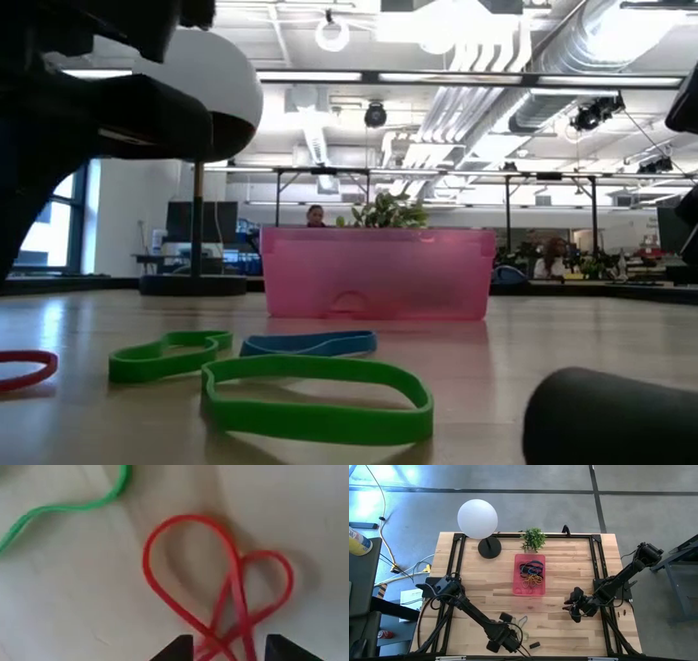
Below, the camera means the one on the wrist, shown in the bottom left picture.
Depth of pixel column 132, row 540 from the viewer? 0.107m.
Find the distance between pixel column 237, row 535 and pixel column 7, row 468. 0.068m.
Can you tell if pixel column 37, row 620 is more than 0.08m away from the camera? Yes.
